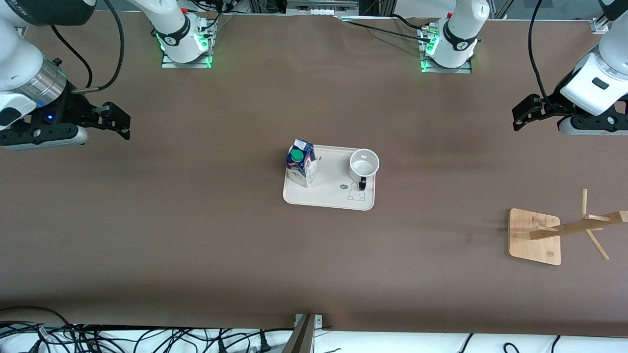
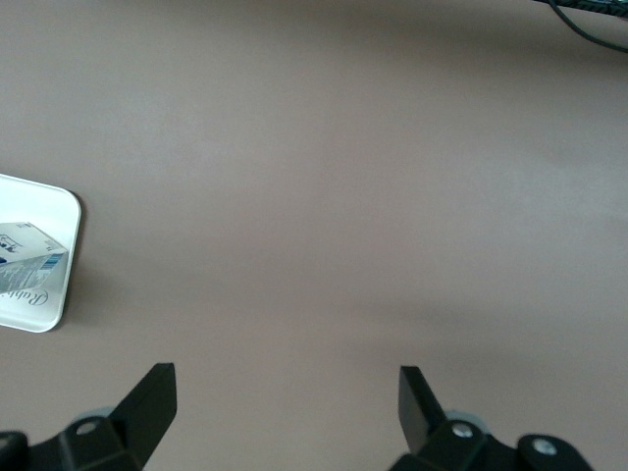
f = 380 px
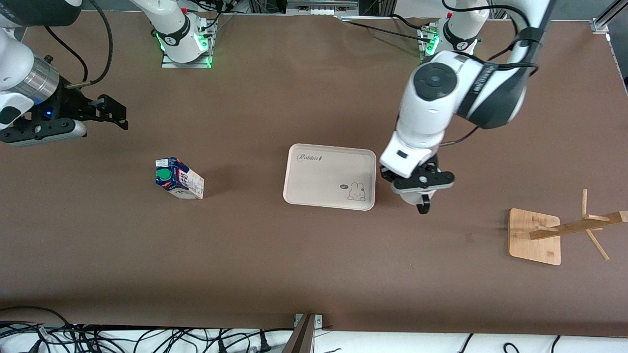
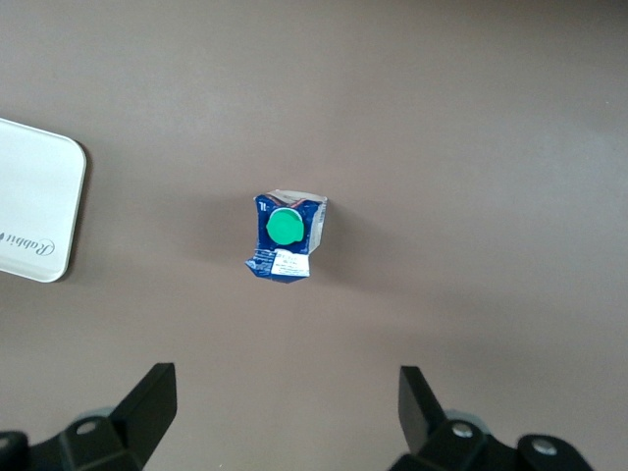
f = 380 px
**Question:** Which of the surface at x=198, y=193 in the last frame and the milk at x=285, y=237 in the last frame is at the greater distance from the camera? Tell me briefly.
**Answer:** The surface at x=198, y=193 in the last frame is further away.

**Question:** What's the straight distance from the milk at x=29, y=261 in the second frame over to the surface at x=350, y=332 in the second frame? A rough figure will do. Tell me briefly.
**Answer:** They're about 18in apart.

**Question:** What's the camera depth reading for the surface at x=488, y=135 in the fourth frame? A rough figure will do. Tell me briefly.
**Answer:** The surface at x=488, y=135 in the fourth frame sits about 20in away.

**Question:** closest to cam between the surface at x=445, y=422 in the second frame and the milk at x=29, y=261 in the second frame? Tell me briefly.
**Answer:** The surface at x=445, y=422 in the second frame is nearer the lens.

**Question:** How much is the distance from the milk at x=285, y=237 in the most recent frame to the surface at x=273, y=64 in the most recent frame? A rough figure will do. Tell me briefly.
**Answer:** 11in or so.

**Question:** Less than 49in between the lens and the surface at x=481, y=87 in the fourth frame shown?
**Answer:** Yep

